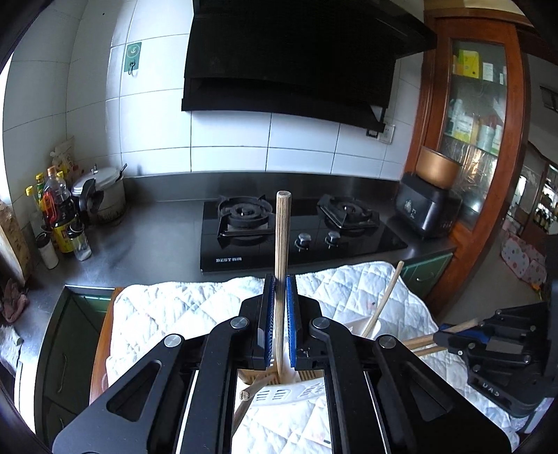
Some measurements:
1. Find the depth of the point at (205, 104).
About 67 centimeters
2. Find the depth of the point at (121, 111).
About 61 centimeters
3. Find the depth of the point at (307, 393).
About 24 centimeters
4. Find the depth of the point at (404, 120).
About 97 centimeters
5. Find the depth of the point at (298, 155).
About 94 centimeters
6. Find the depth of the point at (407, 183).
About 86 centimeters
